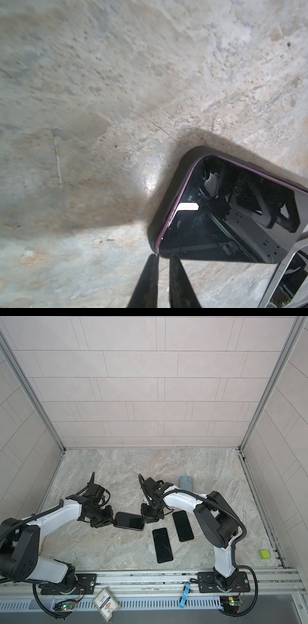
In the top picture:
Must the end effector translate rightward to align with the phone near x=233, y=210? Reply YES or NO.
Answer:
YES
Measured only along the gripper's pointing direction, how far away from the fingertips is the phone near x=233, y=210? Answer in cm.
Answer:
3.3 centimetres
